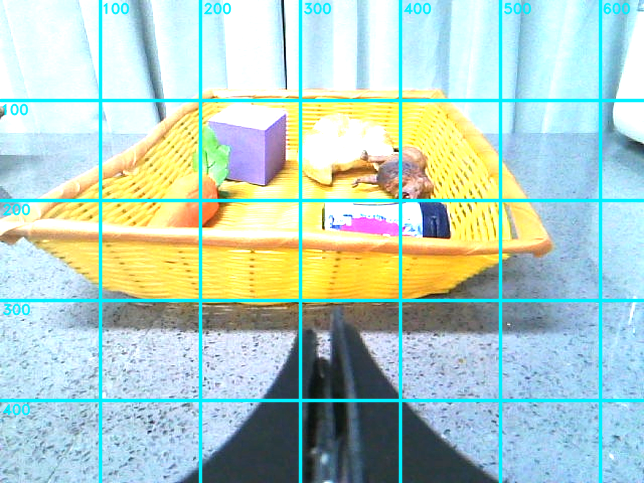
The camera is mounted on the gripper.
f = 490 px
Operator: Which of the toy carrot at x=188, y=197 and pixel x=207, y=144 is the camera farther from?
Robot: Pixel x=207, y=144.
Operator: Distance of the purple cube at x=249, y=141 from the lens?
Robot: 47.6 cm.
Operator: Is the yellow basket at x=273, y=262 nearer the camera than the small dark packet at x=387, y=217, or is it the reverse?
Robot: The yellow basket.
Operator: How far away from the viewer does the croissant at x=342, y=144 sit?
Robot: 49.7 cm.
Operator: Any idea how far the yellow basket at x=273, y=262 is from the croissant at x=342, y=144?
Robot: 26.1 cm.
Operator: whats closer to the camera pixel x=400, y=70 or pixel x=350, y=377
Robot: Pixel x=350, y=377.
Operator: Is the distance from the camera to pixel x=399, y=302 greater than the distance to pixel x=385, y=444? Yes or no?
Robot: Yes.
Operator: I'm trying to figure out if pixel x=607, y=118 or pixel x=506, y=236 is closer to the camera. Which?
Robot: Pixel x=506, y=236.
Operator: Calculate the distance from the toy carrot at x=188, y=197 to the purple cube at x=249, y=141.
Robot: 11.5 cm.
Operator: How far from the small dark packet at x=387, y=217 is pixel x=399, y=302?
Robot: 5.4 cm.
